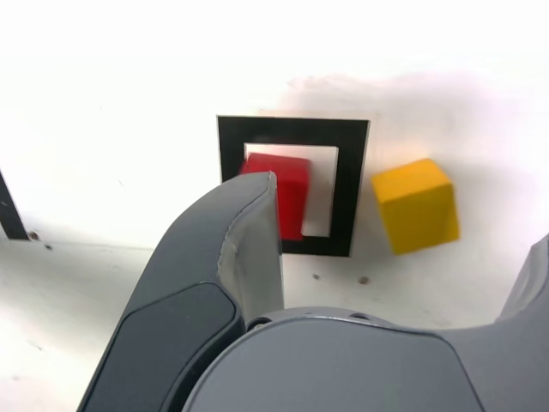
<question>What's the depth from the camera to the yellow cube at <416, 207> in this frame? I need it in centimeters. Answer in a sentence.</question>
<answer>The yellow cube at <416, 207> sits about 19.3 centimeters away.</answer>
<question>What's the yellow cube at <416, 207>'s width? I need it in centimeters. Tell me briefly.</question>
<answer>About 4.2 centimeters.</answer>
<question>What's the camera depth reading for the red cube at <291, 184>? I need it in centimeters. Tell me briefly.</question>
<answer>Roughly 19.2 centimeters from the viewpoint.</answer>
